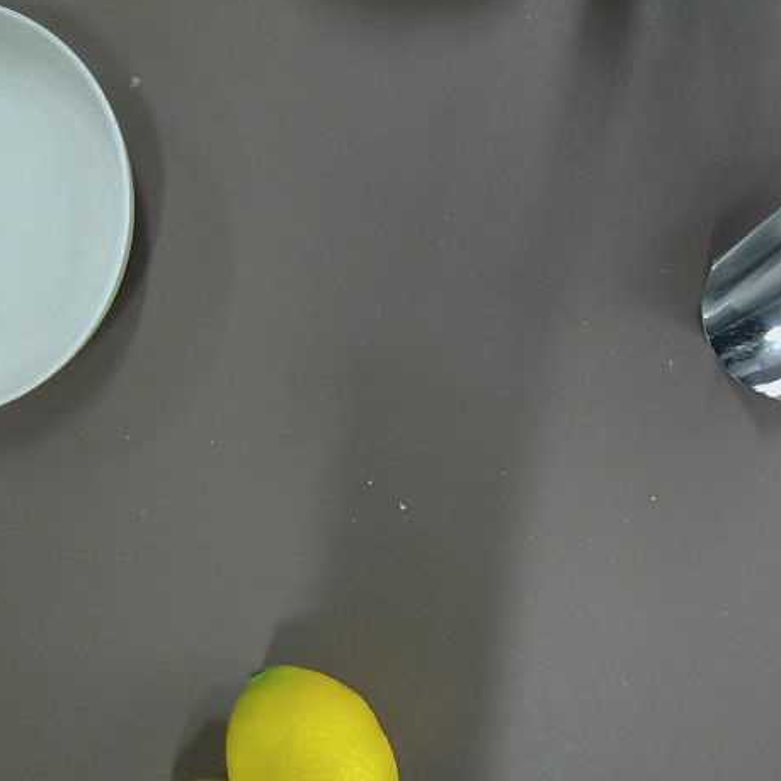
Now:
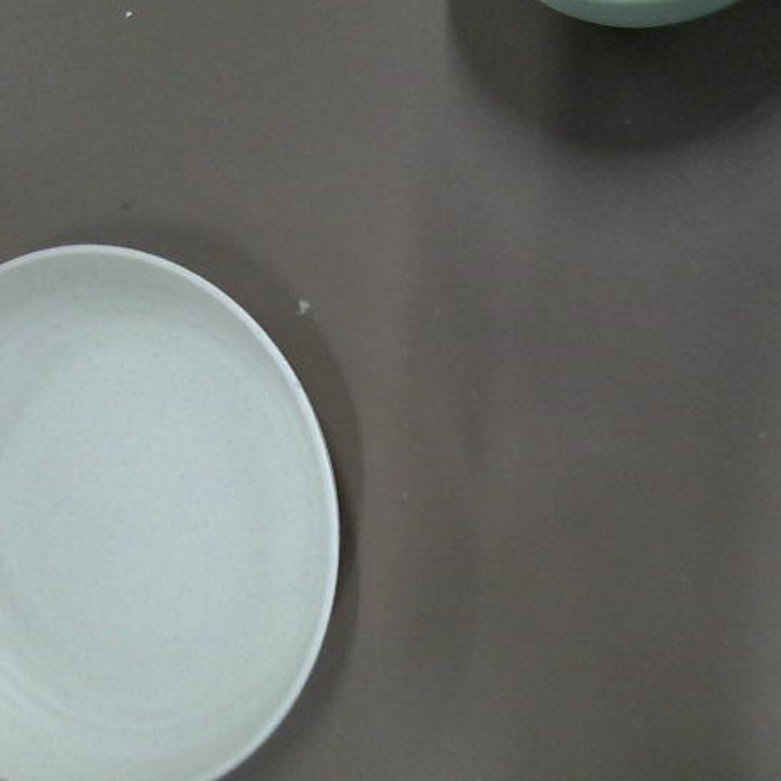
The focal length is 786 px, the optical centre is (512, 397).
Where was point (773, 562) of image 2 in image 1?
[436, 309]
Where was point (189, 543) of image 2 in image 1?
[17, 247]
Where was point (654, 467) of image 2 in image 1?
[367, 233]
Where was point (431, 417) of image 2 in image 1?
[216, 177]
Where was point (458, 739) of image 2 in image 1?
[198, 413]
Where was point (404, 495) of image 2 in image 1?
[187, 232]
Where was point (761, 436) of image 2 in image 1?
[442, 221]
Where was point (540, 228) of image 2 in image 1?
[317, 53]
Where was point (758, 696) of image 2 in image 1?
[411, 400]
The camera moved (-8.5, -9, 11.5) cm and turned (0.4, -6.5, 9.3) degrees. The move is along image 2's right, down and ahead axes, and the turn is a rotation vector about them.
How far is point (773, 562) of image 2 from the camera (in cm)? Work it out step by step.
Same point in image 1: (436, 309)
Lens distortion: small
Corrected for the turn = (436, 309) rotated by (-0.4, 6.5, -9.3) degrees = (512, 321)
Disparity in x = 512 - 773 = -261 px
Pixels from centre = 512 - 512 = 0 px
Depth = (focal length · move right - pixels from centre · move ahead) / disparity = (786 · (-8.5) - 0 · 11.5) / (-261) = (-6681 - 0) / (-261) = -6681 / (-261) = 25.6 cm
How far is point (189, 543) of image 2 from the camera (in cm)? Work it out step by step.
Same point in image 1: (17, 247)
Lens distortion: small
Corrected for the turn = (17, 247) rotated by (-0.4, 6.5, -9.3) degrees = (118, 332)
Disparity in y = 332 - 543 = -211 px
Pixels from centre = 332 - 397 = -65 px
Depth = (focal length · move down - pixels from centre · move ahead) / disparity = (786 · (-9) - (-65) · 11.5) / (-211) = (-7074 - (-747.5)) / (-211) = -6326.5 / (-211) = 30.0 cm
